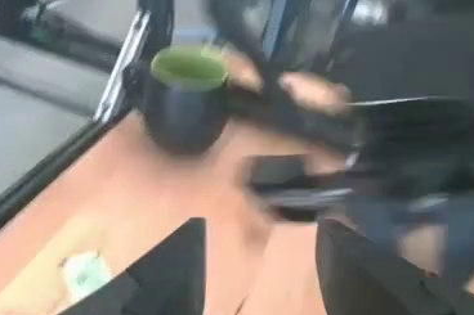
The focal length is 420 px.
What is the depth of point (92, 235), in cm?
40.0
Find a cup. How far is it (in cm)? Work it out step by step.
Location: (183, 107)
Endpoints: (182, 46), (182, 154)
Apparent size = 154 - 46 = 108 px
Actual size ~ 12.7 cm
Distance from the camera = focal length * actual size / apparent size = 420 * 12.7 / 108 = 49.4 cm
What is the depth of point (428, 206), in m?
0.190
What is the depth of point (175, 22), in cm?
57.8
